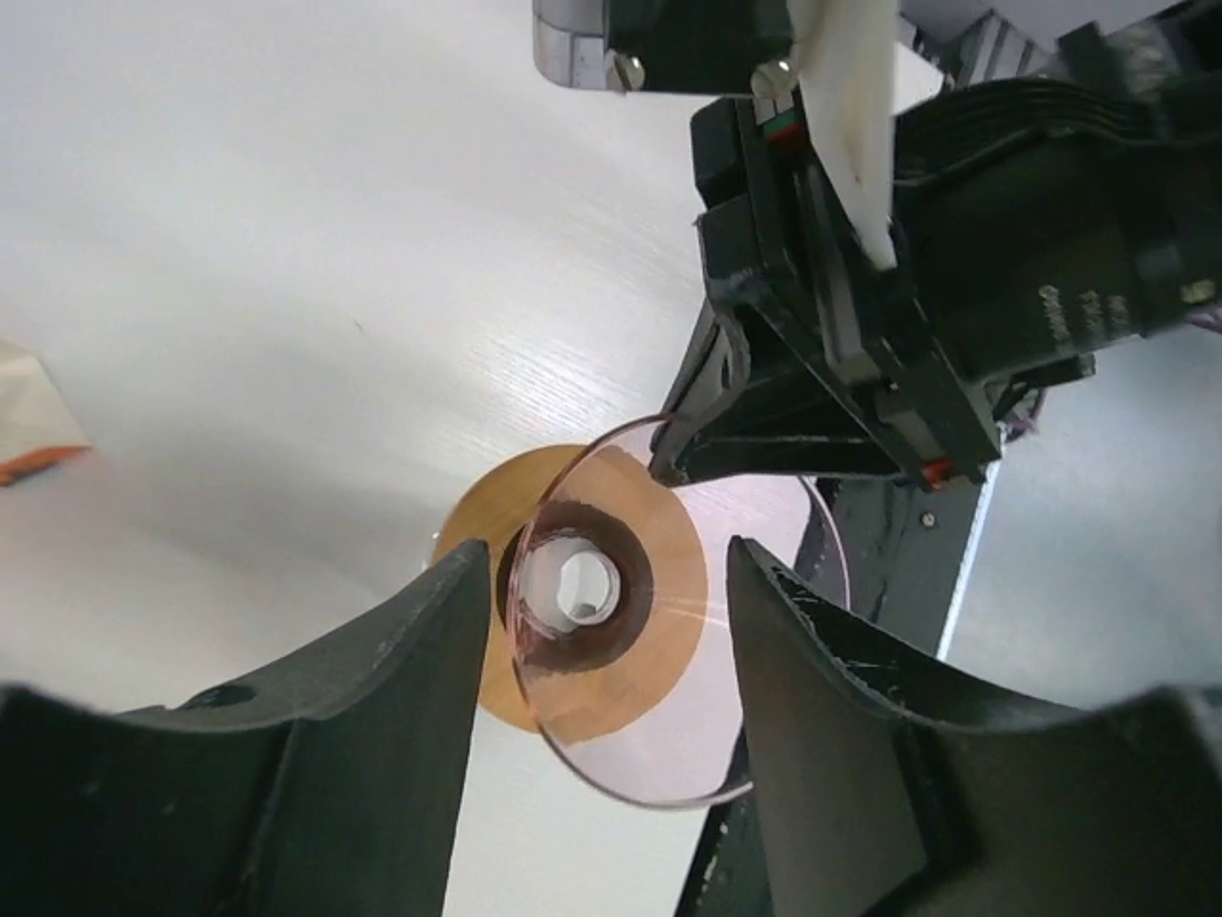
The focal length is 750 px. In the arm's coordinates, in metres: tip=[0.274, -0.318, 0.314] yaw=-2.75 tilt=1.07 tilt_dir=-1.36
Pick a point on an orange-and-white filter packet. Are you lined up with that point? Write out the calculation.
Orange-and-white filter packet: at (41, 430)
Spot straight below the gripper: (450, 576)
Gap right in the picture: about -0.208 m
Gap up in the picture: about 0.073 m
Picture right, in the arm's axes = (cos(yaw), sin(yaw)) = (cos(-2.75), sin(-2.75)) = (-0.924, -0.382)
Picture up, in the arm's axes = (-sin(yaw), cos(yaw)) = (0.382, -0.924)
Move = gap right * picture right + gap up * picture up = -0.208 * (-0.924, -0.382) + 0.073 * (0.382, -0.924) = (0.220, 0.012) m
Goal = tip + move = (0.274, -0.318) + (0.220, 0.012) = (0.494, -0.306) m
Distance to move = sqrt(0.220^2 + 0.012^2) = 0.220 m
Lined up (within 0.02 m)? 0.220 >= 0.02, so no
